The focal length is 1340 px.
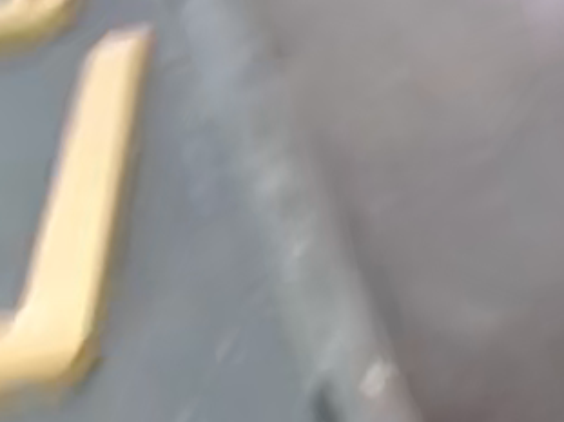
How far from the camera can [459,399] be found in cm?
165.6

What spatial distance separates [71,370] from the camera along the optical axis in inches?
36.93

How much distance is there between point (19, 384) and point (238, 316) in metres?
0.16

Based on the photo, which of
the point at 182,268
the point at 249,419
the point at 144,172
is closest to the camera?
the point at 249,419

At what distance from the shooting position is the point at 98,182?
1082 millimetres

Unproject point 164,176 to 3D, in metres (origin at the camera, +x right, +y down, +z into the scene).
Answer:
(-0.097, -0.028, 1.093)

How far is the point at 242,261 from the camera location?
100.5cm

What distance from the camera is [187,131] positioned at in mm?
1148

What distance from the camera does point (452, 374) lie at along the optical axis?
168.4cm

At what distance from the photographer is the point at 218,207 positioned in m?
1.07

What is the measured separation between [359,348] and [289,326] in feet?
0.18

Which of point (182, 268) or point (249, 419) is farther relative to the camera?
point (182, 268)

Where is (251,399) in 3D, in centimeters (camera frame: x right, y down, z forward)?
(-2.1, 12.7, 90.6)

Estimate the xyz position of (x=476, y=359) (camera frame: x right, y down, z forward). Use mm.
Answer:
(246, 189, 1720)

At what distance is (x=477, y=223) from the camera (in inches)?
83.36

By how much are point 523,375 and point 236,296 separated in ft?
2.66

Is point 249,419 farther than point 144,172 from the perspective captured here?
No

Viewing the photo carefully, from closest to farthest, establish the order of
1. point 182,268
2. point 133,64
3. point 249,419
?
point 249,419 < point 182,268 < point 133,64

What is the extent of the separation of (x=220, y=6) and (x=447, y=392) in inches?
21.55

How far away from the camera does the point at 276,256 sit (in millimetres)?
1013

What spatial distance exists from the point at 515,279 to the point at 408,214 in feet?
0.64

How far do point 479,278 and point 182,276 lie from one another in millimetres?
1022
